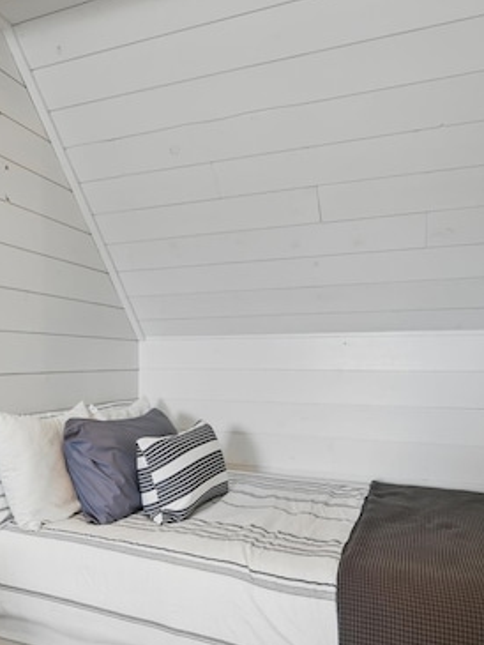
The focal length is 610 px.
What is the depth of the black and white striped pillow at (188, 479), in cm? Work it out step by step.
Opposite edges: (138, 486), (225, 461)
Real span ≈ 28.8 cm
Span in pixels = √((225 - 138)² + (486 - 461)²) = 91 px
Depth = focal length · real span / span in pixels = 610 · 28.8 / 91 = 193.1 cm
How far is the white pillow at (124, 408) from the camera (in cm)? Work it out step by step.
Opposite edges: (90, 414), (152, 404)
Real span ≈ 26.0 cm
Span in pixels = √((152 - 90)² + (414 - 404)²) = 63 px
Depth = focal length · real span / span in pixels = 610 · 26.0 / 63 = 251.7 cm
